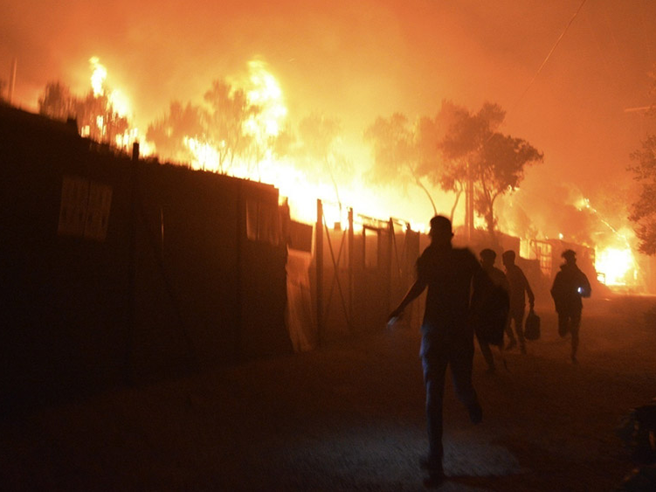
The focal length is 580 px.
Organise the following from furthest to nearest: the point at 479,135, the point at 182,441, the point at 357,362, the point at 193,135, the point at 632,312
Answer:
the point at 193,135, the point at 479,135, the point at 632,312, the point at 357,362, the point at 182,441

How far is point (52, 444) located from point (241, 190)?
4525 millimetres

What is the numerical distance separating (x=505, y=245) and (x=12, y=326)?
105 ft

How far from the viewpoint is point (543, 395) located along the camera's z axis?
759cm

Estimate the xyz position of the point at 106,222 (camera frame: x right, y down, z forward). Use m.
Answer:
(-2.28, -0.24, 5.90)

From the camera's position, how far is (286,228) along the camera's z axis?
9.47m

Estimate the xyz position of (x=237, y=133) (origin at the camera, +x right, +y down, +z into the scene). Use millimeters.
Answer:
(-7466, -9251, 47577)

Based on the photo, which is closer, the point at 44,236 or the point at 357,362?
the point at 44,236

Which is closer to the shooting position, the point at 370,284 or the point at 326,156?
the point at 370,284

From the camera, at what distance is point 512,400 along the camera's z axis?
285 inches

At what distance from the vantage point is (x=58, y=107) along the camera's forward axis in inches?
1425

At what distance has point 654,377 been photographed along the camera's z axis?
931 centimetres

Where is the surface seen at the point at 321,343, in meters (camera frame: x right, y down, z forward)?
(-0.11, 1.74, 10.39)

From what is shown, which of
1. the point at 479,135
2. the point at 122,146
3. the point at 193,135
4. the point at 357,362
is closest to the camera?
the point at 122,146

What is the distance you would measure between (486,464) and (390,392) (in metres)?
2.91

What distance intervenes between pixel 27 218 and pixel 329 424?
3.46 m

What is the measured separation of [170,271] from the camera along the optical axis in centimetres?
676

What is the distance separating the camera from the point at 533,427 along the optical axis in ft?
19.5

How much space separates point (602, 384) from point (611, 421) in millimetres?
2358

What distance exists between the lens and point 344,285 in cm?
1179

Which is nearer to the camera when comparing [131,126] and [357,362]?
[357,362]

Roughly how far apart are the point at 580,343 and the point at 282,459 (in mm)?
11496

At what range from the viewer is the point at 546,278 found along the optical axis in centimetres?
3517
